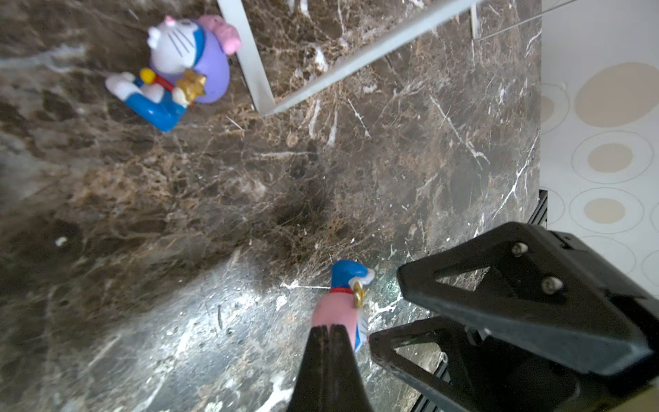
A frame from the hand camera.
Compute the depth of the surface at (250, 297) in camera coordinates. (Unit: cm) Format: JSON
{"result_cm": 13.6}
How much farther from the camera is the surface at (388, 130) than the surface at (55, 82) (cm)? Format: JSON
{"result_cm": 11.2}
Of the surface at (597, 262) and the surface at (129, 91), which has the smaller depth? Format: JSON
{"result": "surface at (129, 91)"}
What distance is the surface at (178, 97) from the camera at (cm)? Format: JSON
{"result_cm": 8.4}
